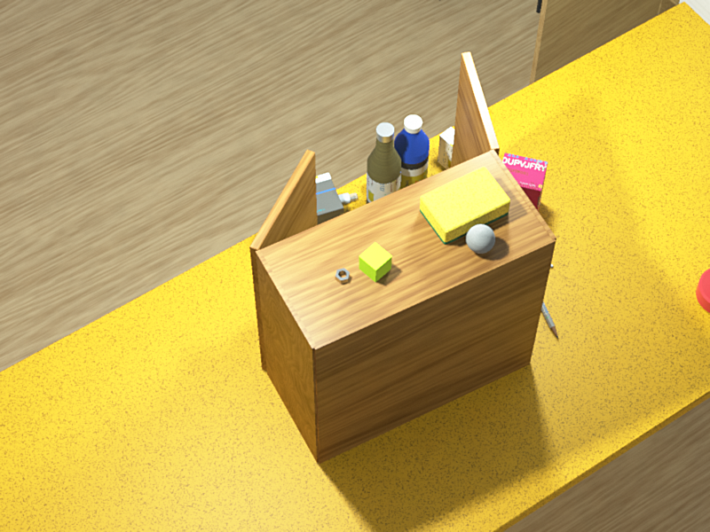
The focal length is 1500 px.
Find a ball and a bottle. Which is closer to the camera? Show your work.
Ball: at (480, 238), depth ~ 219.6 cm
Bottle: at (382, 165), depth ~ 259.2 cm
Compare the depths: 219.6 < 259.2
Closer: ball
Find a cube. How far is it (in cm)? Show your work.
Position in the image: (375, 262)
Opposite edges: (364, 272), (386, 251)
Size in pixels = sqrt((386 - 364)**2 + (272 - 251)**2) = 30 px
Physical size ~ 4.4 cm
Distance from the camera = focal length * physical size / size in pixels = 1500 * 4.4 / 30 = 220.0 cm
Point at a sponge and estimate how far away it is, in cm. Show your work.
Position in the image: (464, 205)
Opposite edges: (428, 222), (499, 188)
Size in pixels = sqrt((499 - 428)**2 + (222 - 188)**2) = 79 px
Physical size ~ 11.9 cm
Distance from the camera = focal length * physical size / size in pixels = 1500 * 11.9 / 79 = 225.9 cm
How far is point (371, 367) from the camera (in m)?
2.275
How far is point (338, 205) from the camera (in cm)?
259.7
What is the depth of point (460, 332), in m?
2.329
